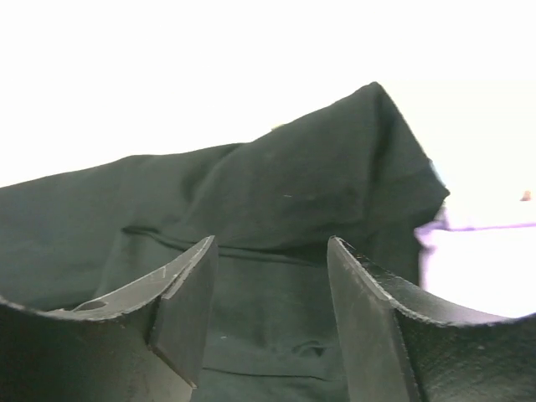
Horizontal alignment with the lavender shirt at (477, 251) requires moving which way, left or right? Right
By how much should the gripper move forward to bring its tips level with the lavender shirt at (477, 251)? 0.010 m
